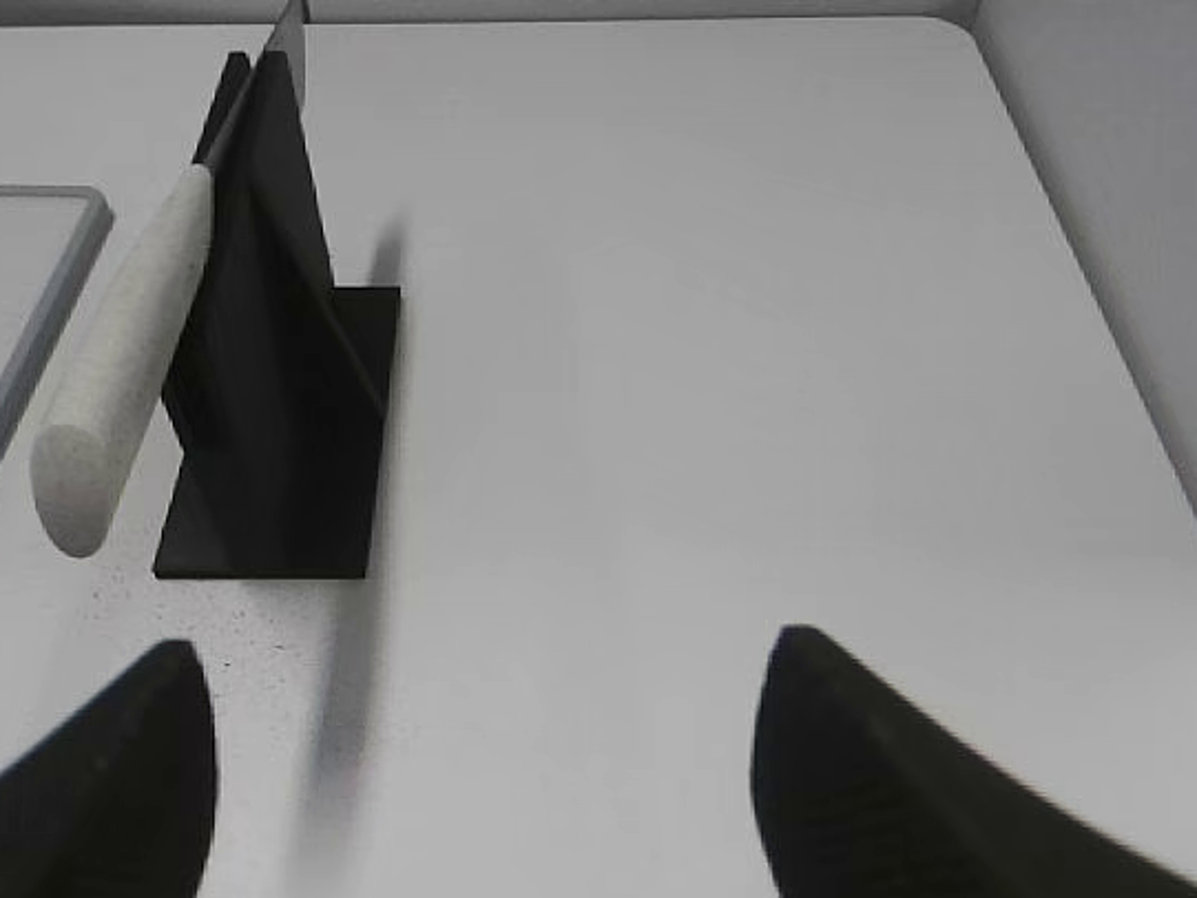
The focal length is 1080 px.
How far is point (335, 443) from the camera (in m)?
0.437
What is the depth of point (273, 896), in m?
0.329
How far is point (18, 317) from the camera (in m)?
0.488
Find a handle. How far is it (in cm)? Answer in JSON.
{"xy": [91, 432], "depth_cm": 24.4}
